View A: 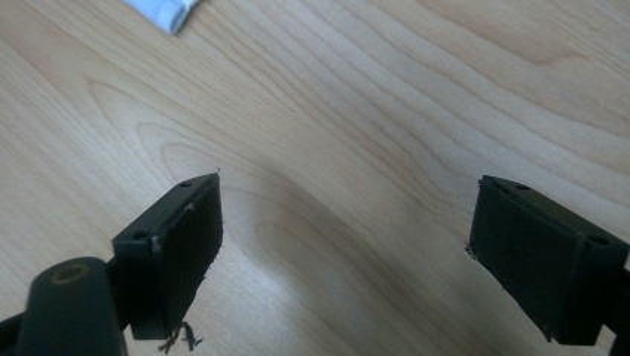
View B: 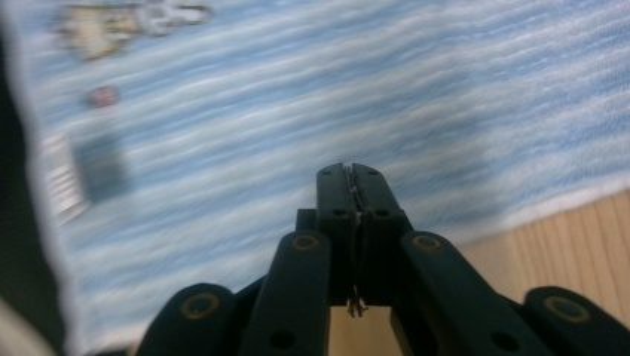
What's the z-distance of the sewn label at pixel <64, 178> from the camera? Looks like 13.2 cm.
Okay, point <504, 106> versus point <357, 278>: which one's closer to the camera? Point <357, 278> is nearer the lens.
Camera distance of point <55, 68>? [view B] Roughly 13.1 cm.
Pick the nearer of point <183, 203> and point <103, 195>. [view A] Point <183, 203> is nearer the lens.
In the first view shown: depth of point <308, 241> About 12.7 cm.
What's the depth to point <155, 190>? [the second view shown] Depth: 13.3 cm.
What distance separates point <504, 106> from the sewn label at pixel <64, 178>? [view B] ~18.8 cm
